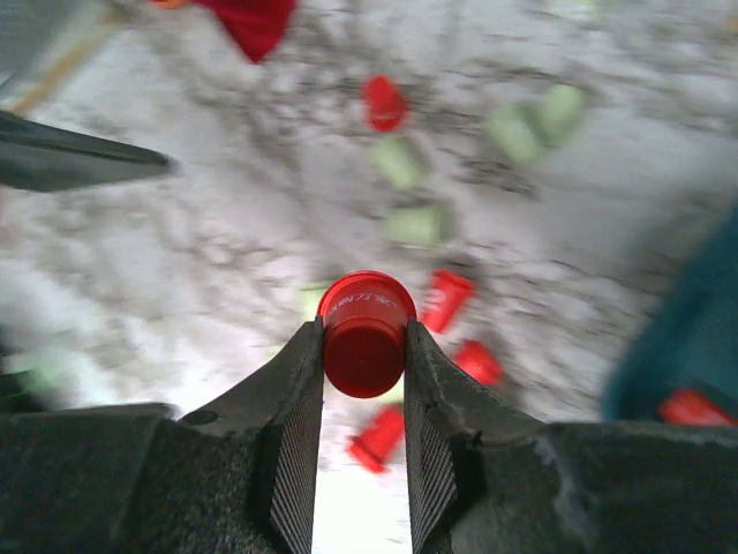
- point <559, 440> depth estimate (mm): 33
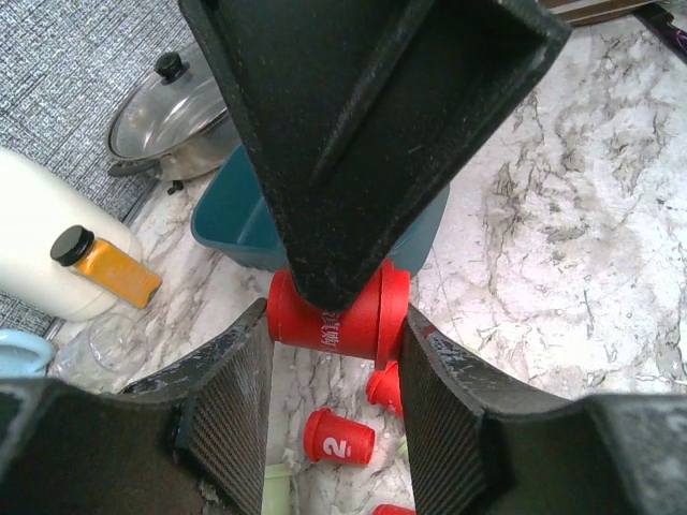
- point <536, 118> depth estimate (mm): 397
